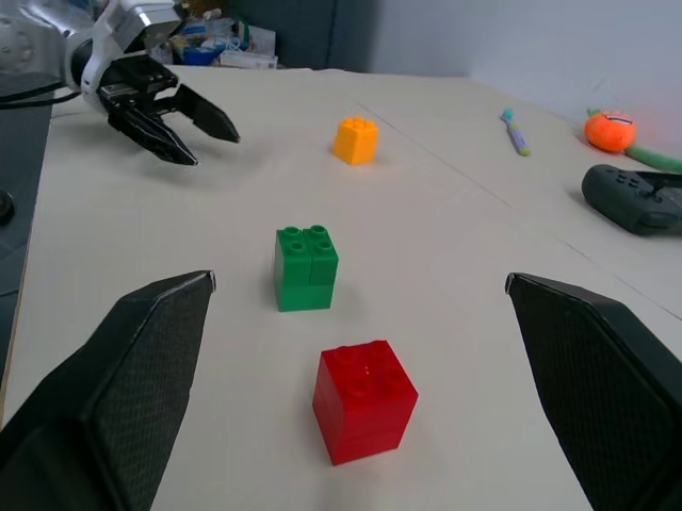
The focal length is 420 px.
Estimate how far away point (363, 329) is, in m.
0.251
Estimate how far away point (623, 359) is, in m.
0.063
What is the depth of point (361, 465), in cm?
18.2
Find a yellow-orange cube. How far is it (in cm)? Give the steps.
Location: (358, 133)
Endpoints: (351, 164), (360, 117)
Size in pixels = √((360 - 351)² + (164 - 117)²) = 48 px
Physical size ≈ 5.0 cm
Depth = focal length × physical size / size in pixels = 420 × 5.0 / 48 = 43.8 cm
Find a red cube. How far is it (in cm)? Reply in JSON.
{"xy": [366, 394], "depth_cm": 16.5}
